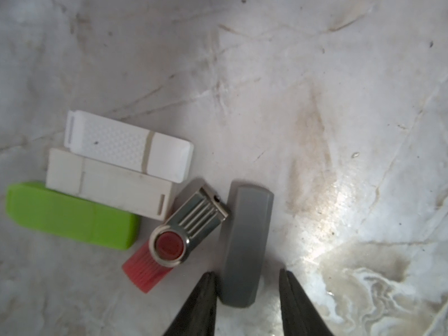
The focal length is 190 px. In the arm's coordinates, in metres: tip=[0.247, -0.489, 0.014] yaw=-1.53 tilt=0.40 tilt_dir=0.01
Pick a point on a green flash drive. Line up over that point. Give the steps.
Green flash drive: at (70, 215)
Going straight down, the gripper lands at: (249, 278)
Gap right in the image ≈ -0.075 m
Gap up in the image ≈ 0.035 m
Image right, in the arm's axes = (cos(yaw), sin(yaw)) = (cos(-1.53), sin(-1.53)) = (0.041, -0.999)
Image up, in the arm's axes = (-sin(yaw), cos(yaw)) = (0.999, 0.041)
Move = gap right × image right + gap up × image up = -0.075 × (0.041, -0.999) + 0.035 × (0.999, 0.041) = (0.032, 0.076) m
New position = tip + move = (0.247, -0.489) + (0.032, 0.076) = (0.279, -0.413) m
Distance to move = √(0.032² + 0.076²) = 0.082 m
Lined up to begin with (within 0.02 m)? 0.082 ≥ 0.02, so no
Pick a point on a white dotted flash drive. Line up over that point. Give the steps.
White dotted flash drive: at (122, 141)
Going straight down, the gripper lands at: (249, 278)
Gap right in the image ≈ -0.051 m
Gap up in the image ≈ 0.063 m
Image right, in the arm's axes = (cos(yaw), sin(yaw)) = (cos(-1.53), sin(-1.53)) = (0.041, -0.999)
Image up, in the arm's axes = (-sin(yaw), cos(yaw)) = (0.999, 0.041)
Move = gap right × image right + gap up × image up = -0.051 × (0.041, -0.999) + 0.063 × (0.999, 0.041) = (0.061, 0.054) m
New position = tip + move = (0.247, -0.489) + (0.061, 0.054) = (0.308, -0.435) m
Distance to move = √(0.061² + 0.054²) = 0.081 m
Lined up to begin with (within 0.02 m)? 0.081 ≥ 0.02, so no
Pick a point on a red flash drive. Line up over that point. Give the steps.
Red flash drive: at (146, 270)
Going straight down, the gripper lands at: (249, 278)
Gap right in the image ≈ -0.045 m
Gap up in the image ≈ 0.012 m
Image right, in the arm's axes = (cos(yaw), sin(yaw)) = (cos(-1.53), sin(-1.53)) = (0.041, -0.999)
Image up, in the arm's axes = (-sin(yaw), cos(yaw)) = (0.999, 0.041)
Move = gap right × image right + gap up × image up = -0.045 × (0.041, -0.999) + 0.012 × (0.999, 0.041) = (0.010, 0.045) m
New position = tip + move = (0.247, -0.489) + (0.010, 0.045) = (0.257, -0.444) m
Distance to move = √(0.010² + 0.045²) = 0.046 m
Lined up to begin with (within 0.02 m)? 0.046 ≥ 0.02, so no
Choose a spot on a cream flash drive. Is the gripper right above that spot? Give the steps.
Cream flash drive: at (108, 183)
Going straight down, the gripper lands at: (249, 278)
Gap right in the image ≈ -0.057 m
Gap up in the image ≈ 0.047 m
Image right, in the arm's axes = (cos(yaw), sin(yaw)) = (cos(-1.53), sin(-1.53)) = (0.041, -0.999)
Image up, in the arm's axes = (-sin(yaw), cos(yaw)) = (0.999, 0.041)
Move = gap right × image right + gap up × image up = -0.057 × (0.041, -0.999) + 0.047 × (0.999, 0.041) = (0.045, 0.059) m
New position = tip + move = (0.247, -0.489) + (0.045, 0.059) = (0.292, -0.430) m
Distance to move = √(0.045² + 0.059²) = 0.074 m
Lined up (within 0.02 m)? 0.074 ≥ 0.02, so no
